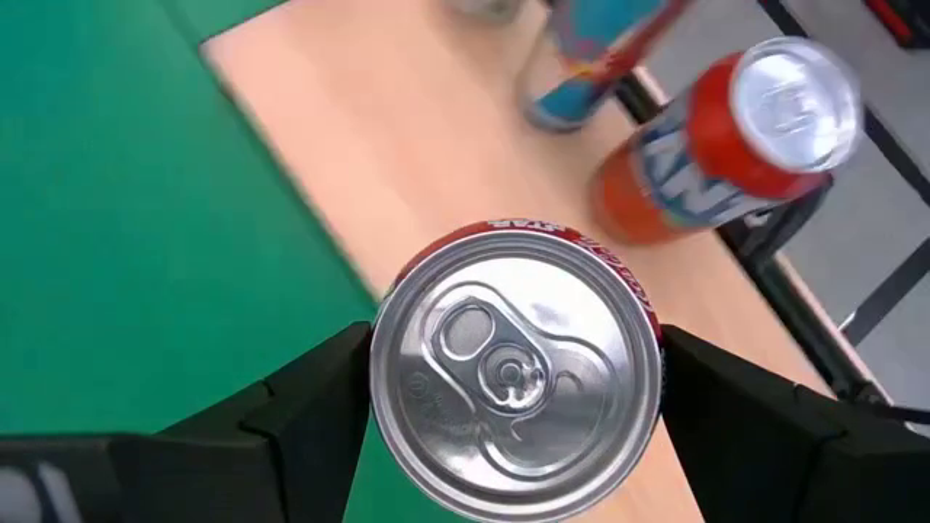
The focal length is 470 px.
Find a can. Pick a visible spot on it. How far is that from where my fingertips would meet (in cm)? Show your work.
Where the fingertips would meet: pixel (518, 345), depth ≈ 10.9 cm
Can: pixel (518, 356), depth ≈ 7.9 cm
Ahead = object depth - fingertip depth = 7.9 - 10.9 = -3.0 cm
Right of the fingertips ≈ -0.3 cm
Down from the fingertips ≈ -0.3 cm
Total distance = sqrt(ahead^2 + right^2 + down^2) = sqrt((-3.0)^2 + (-0.3)^2 + (-0.3)^2) = 3.0 cm
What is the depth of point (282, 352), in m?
0.269
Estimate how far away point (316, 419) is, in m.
0.073
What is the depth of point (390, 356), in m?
0.081
